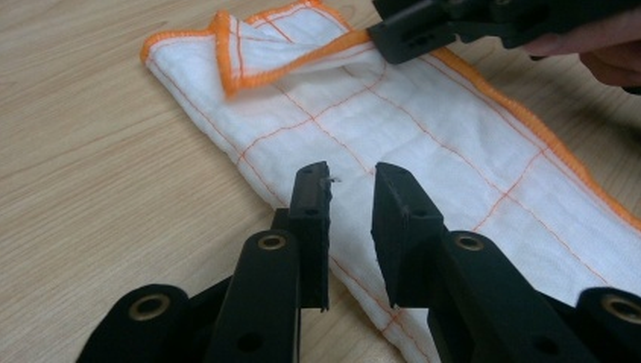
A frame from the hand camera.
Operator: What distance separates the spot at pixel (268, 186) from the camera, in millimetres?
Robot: Around 153 mm.
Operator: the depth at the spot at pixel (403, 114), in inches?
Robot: Estimated at 7.3 in.
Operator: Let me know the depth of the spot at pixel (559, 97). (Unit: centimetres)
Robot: It's 20.7 cm away.
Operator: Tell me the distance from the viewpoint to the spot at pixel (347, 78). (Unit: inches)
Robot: It's roughly 7.6 in from the lens.
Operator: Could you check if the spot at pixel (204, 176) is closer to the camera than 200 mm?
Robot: yes
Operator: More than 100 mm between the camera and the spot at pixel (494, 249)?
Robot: no
